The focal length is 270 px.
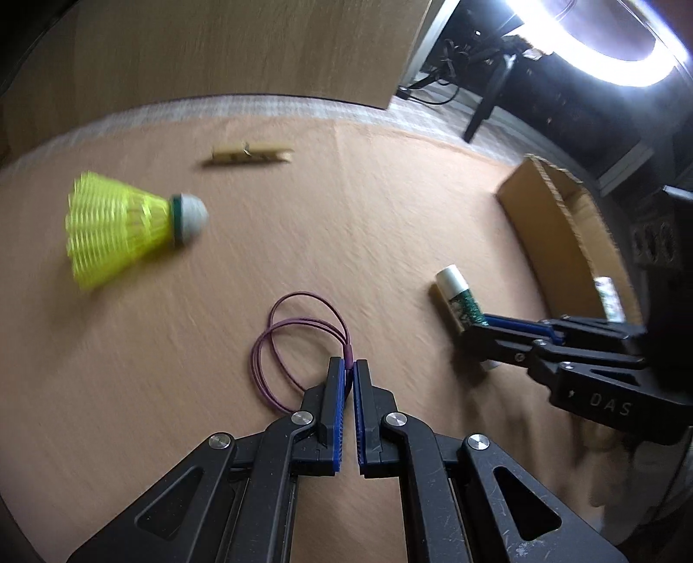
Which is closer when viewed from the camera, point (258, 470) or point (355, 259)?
point (258, 470)

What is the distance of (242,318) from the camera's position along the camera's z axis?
0.128 metres

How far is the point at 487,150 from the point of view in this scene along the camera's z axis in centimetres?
29.6

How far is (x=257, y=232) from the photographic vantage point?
14.8cm

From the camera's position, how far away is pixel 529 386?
0.163m

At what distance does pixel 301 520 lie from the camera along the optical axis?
0.096 meters

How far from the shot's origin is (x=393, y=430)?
73 mm

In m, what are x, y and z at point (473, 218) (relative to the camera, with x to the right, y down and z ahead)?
(0.112, -0.069, 0.212)

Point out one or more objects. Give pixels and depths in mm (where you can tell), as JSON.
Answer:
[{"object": "yellow shuttlecock", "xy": [126, 225], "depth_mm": 90}, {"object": "purple hair tie", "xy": [299, 347]}, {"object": "open cardboard box", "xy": [559, 234], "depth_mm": 175}, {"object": "ring light", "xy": [607, 52]}, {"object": "wooden clothespin", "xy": [249, 154], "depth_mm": 160}, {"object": "tube", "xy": [459, 299], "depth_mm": 148}]

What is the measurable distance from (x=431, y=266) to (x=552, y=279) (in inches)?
5.21

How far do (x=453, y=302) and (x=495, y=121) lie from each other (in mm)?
465

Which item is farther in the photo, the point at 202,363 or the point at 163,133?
the point at 163,133

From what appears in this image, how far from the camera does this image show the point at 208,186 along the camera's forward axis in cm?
15.0

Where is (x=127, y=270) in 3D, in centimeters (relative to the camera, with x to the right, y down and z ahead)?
(-12.9, -1.4, 11.5)

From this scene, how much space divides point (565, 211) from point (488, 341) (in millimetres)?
150

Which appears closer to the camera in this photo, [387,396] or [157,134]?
[387,396]

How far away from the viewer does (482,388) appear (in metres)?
0.151

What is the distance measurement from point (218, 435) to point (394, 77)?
0.333 m
